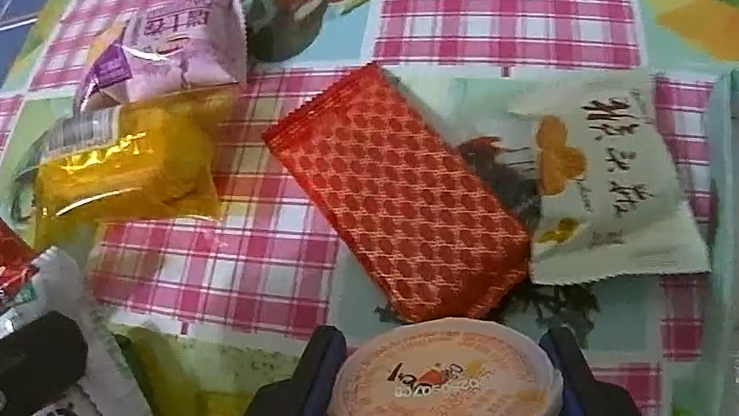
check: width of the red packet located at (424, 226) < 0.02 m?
no
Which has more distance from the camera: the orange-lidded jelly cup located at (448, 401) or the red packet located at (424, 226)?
the red packet
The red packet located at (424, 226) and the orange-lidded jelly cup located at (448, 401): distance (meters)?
approx. 0.098 m
